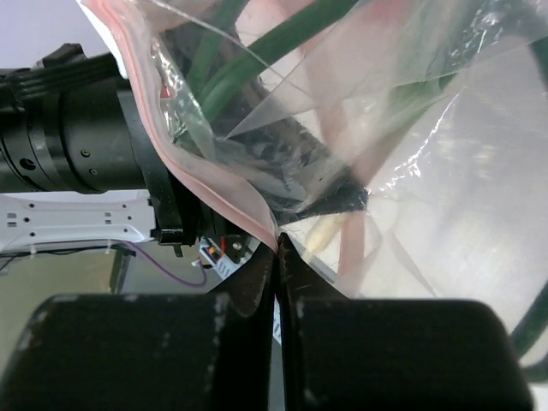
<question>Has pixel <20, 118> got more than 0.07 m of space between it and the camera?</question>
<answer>yes</answer>
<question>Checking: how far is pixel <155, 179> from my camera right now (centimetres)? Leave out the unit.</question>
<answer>15.3</answer>
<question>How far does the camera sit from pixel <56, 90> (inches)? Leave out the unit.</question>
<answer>5.3</answer>
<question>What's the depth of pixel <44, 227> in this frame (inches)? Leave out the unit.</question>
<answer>16.8</answer>
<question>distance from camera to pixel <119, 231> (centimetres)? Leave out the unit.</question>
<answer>47.6</answer>
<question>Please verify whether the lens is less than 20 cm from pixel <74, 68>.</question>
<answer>yes</answer>
